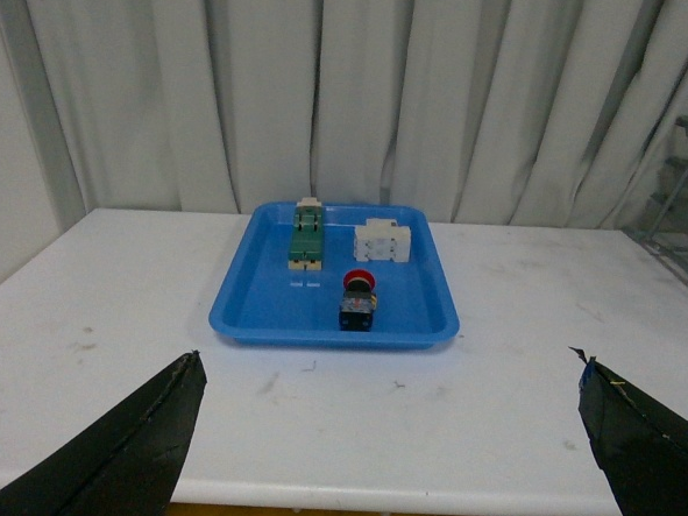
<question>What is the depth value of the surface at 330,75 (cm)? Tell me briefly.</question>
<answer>Along the camera's viewing axis, the surface at 330,75 is 60.8 centimetres out.</answer>
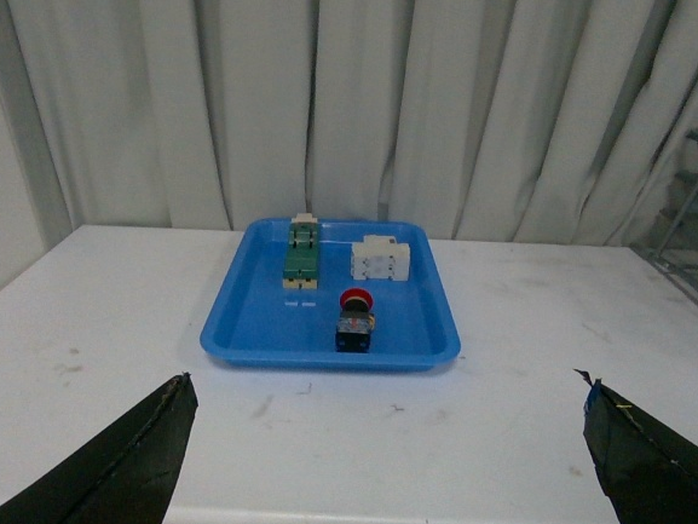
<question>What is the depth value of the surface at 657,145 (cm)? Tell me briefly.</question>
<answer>Along the camera's viewing axis, the surface at 657,145 is 64.9 centimetres out.</answer>
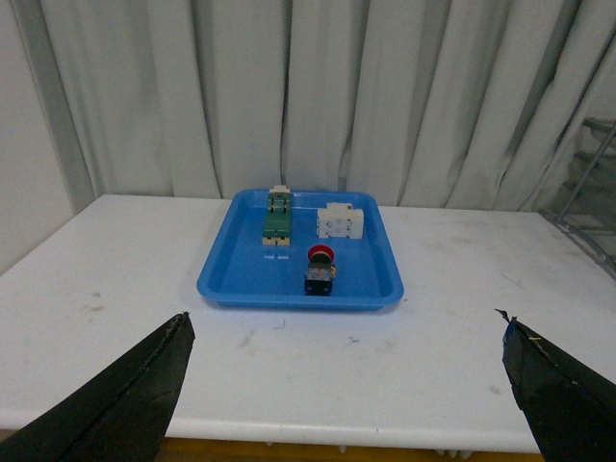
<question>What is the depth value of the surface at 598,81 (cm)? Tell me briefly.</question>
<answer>Along the camera's viewing axis, the surface at 598,81 is 57.8 centimetres out.</answer>
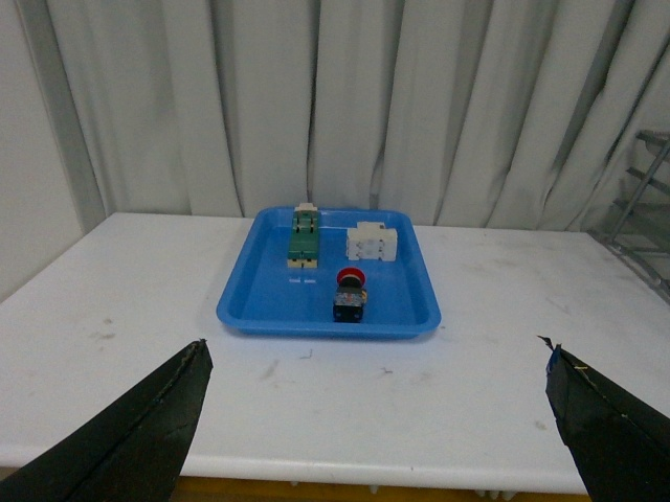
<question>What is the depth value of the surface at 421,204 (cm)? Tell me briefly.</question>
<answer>Along the camera's viewing axis, the surface at 421,204 is 72.5 centimetres out.</answer>
